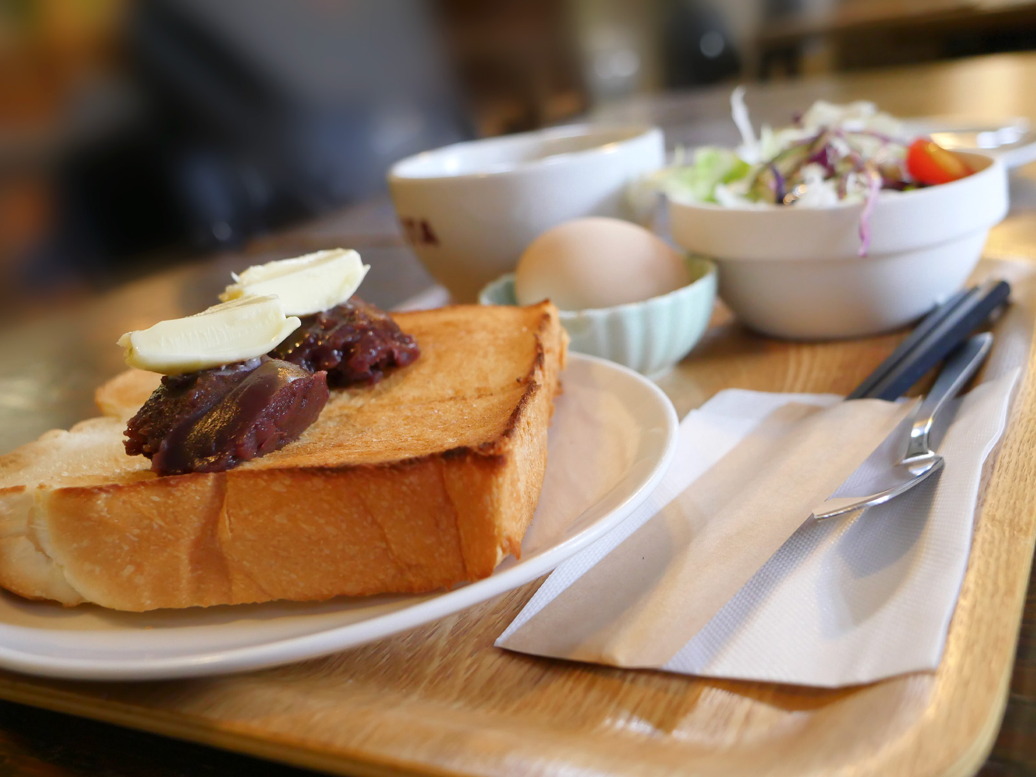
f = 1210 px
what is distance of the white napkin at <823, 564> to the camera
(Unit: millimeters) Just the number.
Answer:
301
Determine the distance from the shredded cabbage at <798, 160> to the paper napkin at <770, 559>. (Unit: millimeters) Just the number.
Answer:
194
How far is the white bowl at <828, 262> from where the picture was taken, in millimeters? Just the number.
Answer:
415
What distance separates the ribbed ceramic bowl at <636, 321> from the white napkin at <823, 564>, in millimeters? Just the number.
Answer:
127
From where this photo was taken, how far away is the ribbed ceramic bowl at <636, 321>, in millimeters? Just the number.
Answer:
404
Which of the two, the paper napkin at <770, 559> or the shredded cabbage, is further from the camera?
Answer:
shredded cabbage
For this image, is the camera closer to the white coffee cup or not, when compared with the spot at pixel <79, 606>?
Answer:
no
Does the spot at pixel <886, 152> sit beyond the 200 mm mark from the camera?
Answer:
yes
